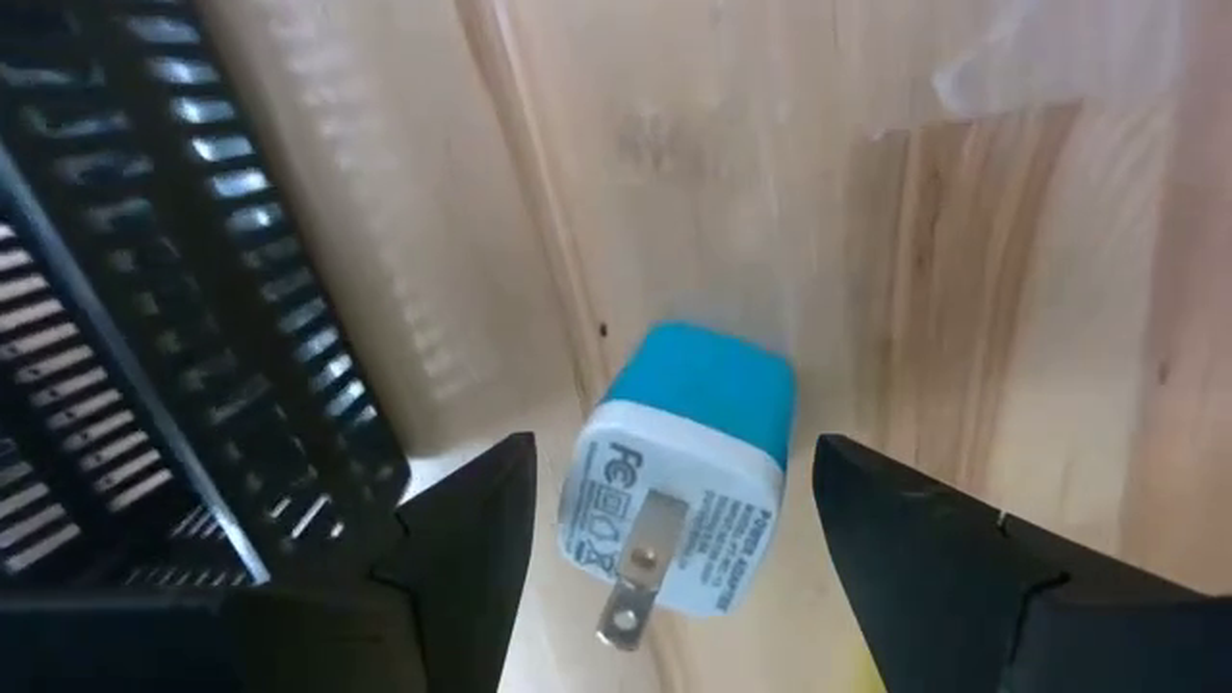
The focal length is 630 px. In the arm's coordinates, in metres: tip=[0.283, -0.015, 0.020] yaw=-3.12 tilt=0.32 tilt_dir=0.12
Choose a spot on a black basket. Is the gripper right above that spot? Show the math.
Black basket: pixel (133, 330)
Where the gripper would land: (679, 461)
Error right in the picture ≈ -0.077 m
Error up in the picture ≈ 0.028 m
Picture right, in the arm's axes = (cos(yaw), sin(yaw)) = (cos(-3.12), sin(-3.12)) = (-1.000, -0.022)
Picture up, in the arm's axes = (-sin(yaw), cos(yaw)) = (0.022, -1.000)
Move = error right * picture right + error up * picture up = -0.077 * (-1.000, -0.022) + 0.028 * (0.022, -1.000) = (0.078, -0.026) m
Goal = tip + move = (0.283, -0.015) + (0.078, -0.026) = (0.361, -0.041) m
Distance to move = sqrt(0.078^2 + (-0.026)^2) = 0.082 m
Lined up (within 0.02 m)? 0.082 >= 0.02, so no
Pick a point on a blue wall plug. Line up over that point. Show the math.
Blue wall plug: pixel (686, 489)
Where the gripper would land: (679, 461)
Error right in the picture ≈ 0.004 m
Error up in the picture ≈ 0.006 m (measured in the arm's xy plane; from this camera angle, the point appears below the landing spot)
Picture right, in the arm's axes = (cos(yaw), sin(yaw)) = (cos(-3.12), sin(-3.12)) = (-1.000, -0.022)
Picture up, in the arm's axes = (-sin(yaw), cos(yaw)) = (0.022, -1.000)
Move = error right * picture right + error up * picture up = 0.004 * (-1.000, -0.022) + 0.006 * (0.022, -1.000) = (-0.004, -0.006) m
Goal = tip + move = (0.283, -0.015) + (-0.004, -0.006) = (0.279, -0.021) m
Distance to move = sqrt((-0.004)^2 + (-0.006)^2) = 0.007 m
Lined up to begin with (within 0.02 m)? 0.007 < 0.02, so yes
